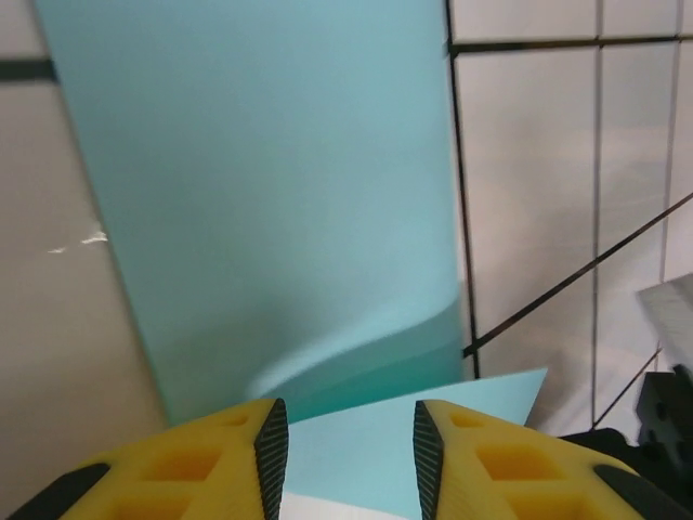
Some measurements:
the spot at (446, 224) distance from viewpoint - 13.7 centimeters
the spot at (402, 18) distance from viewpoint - 11.3 centimeters
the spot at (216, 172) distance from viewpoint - 8.9 centimeters
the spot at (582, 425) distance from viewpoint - 23.1 centimeters
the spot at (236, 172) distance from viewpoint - 9.1 centimeters
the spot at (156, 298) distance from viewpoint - 8.5 centimeters
